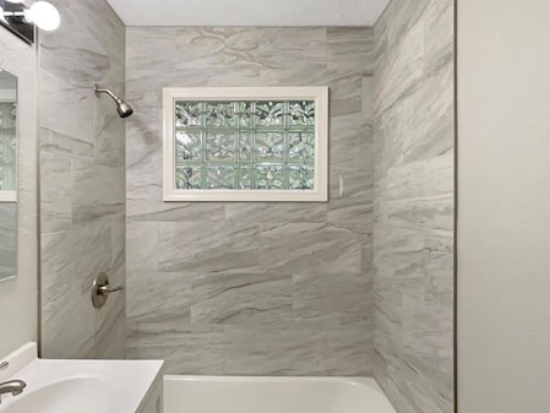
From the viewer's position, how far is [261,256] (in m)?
2.25

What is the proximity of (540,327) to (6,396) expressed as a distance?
4.85 feet

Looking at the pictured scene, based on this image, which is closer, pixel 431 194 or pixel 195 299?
pixel 431 194

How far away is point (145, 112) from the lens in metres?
2.23

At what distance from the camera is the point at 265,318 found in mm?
2243

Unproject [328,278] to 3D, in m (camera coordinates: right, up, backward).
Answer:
(0.33, -0.45, -2.26)

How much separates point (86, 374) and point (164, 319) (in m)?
1.09

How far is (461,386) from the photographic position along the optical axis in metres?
1.32

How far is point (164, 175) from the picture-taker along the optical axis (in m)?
2.22

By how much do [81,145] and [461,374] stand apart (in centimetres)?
185

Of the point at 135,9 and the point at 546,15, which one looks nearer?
the point at 546,15

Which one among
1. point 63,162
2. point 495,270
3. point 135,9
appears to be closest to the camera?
point 495,270

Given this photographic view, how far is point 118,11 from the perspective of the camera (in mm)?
2052

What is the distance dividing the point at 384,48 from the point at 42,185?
189 cm

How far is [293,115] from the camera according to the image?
7.68ft

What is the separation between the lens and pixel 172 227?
223 centimetres

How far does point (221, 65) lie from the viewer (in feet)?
7.41

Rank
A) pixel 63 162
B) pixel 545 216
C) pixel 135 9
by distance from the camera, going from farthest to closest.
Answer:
pixel 135 9
pixel 63 162
pixel 545 216

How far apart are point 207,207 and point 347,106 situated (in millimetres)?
1074

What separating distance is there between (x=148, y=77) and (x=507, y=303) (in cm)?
215

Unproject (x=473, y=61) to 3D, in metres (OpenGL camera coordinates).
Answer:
(0.66, 0.48, -1.28)

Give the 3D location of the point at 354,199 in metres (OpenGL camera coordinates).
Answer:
(0.49, 0.04, -2.29)

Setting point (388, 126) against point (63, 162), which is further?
point (388, 126)
